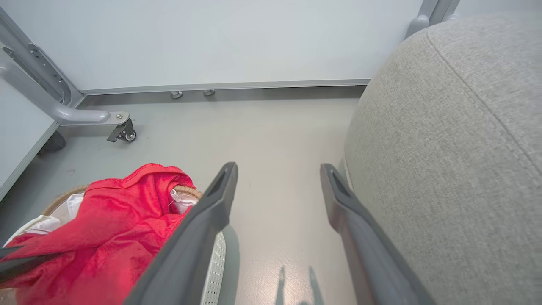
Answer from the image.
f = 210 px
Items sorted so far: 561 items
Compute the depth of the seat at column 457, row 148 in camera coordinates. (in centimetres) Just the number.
15.0
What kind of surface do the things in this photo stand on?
They stand on a smooth, pale grey floor.
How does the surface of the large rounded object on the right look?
Flecked, woven fabric with a seam
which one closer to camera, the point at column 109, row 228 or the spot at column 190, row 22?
point at column 109, row 228
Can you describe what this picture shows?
A gripper's two dark fingers reach over a grey floor, with red fabric in a basket on the left, a rounded grey upholstered object on the right, and white panels on wheeled frames around them.
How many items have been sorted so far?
So far, 561 items have been sorted.
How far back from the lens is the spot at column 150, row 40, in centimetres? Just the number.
49.8
